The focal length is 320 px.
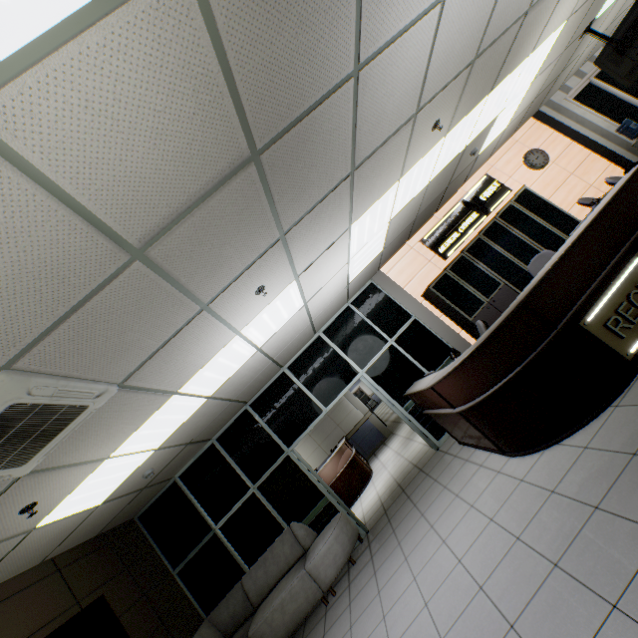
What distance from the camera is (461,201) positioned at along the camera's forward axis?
7.55 metres

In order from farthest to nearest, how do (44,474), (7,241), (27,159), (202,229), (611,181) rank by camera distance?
(611,181), (44,474), (202,229), (7,241), (27,159)

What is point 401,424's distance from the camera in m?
11.6

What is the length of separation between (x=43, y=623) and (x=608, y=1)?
43.4ft

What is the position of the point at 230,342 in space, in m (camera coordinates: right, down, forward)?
(-1.08, 0.29, 3.92)

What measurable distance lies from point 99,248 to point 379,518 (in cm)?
621

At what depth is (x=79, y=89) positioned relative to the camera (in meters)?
1.24

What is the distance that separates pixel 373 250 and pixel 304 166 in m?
3.36

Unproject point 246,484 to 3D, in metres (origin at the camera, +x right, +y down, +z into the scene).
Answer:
(-1.40, 3.22, 6.20)

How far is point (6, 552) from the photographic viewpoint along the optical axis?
335cm

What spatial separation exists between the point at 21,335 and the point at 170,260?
0.92 metres

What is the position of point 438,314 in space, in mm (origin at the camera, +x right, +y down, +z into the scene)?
(2563, -97, 6863)

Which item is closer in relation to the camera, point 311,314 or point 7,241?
point 7,241

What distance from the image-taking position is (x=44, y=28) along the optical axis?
1.07m

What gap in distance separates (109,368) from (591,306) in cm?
451

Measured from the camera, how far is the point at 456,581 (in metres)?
2.90

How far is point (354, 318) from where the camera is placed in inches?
275

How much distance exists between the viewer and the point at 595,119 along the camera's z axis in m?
8.01

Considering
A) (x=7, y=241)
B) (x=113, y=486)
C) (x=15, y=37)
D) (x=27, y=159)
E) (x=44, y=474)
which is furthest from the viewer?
(x=113, y=486)

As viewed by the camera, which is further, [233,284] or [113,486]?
[113,486]

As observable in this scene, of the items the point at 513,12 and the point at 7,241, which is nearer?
the point at 7,241

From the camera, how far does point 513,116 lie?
670 cm

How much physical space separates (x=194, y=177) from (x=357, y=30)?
1444 millimetres
